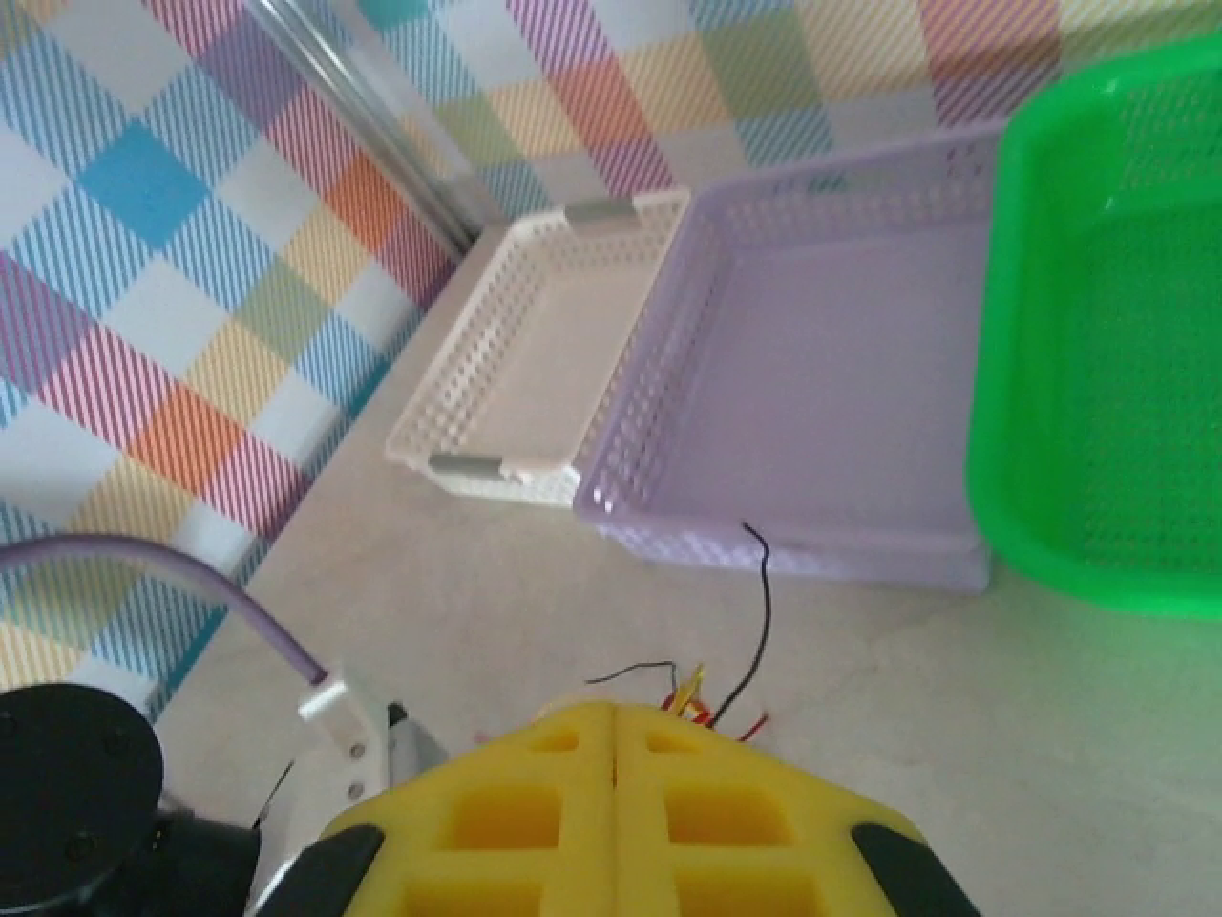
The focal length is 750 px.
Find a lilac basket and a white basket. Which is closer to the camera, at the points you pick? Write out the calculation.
Lilac basket: at (791, 402), depth ≈ 56.5 cm
White basket: at (503, 415), depth ≈ 72.3 cm
Comparison: 56.5 < 72.3
Closer to the camera: lilac basket
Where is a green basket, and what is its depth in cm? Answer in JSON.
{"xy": [1096, 415], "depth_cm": 44.7}
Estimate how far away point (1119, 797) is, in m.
0.35
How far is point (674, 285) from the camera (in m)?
0.61
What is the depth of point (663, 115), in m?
0.71
